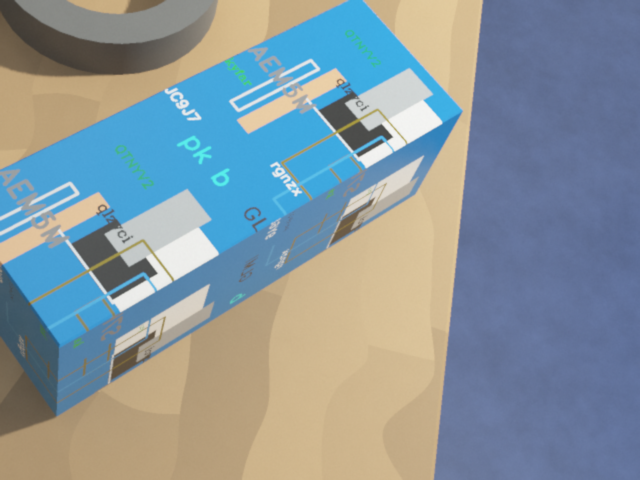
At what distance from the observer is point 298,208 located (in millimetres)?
429

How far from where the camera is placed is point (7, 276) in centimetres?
38.8

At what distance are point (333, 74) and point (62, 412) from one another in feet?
0.589

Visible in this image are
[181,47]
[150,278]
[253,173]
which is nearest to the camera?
[150,278]

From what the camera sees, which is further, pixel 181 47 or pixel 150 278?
pixel 181 47

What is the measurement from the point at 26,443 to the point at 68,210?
0.099 m

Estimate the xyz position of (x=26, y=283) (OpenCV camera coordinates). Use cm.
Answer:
(-10.4, 1.5, 38.7)

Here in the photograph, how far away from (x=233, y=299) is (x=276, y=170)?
68mm

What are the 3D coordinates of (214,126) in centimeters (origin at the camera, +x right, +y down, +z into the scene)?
(-4.2, -4.6, 43.7)

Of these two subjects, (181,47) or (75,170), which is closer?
(75,170)

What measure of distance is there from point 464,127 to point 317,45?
0.393ft

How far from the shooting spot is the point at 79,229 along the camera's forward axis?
0.401 meters

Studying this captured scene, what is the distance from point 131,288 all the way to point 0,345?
8.7cm

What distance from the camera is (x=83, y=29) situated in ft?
1.658

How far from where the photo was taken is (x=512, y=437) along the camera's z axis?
59.96 inches

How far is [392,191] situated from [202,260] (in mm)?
124

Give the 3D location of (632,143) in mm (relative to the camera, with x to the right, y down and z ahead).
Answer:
(528, -163, 1836)

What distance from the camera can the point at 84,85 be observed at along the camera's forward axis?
519 millimetres

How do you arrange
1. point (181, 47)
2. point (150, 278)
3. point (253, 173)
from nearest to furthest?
point (150, 278)
point (253, 173)
point (181, 47)

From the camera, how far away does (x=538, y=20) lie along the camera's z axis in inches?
75.86

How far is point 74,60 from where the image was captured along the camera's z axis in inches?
20.37

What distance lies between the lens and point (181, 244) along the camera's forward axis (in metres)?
0.408

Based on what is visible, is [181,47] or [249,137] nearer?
[249,137]
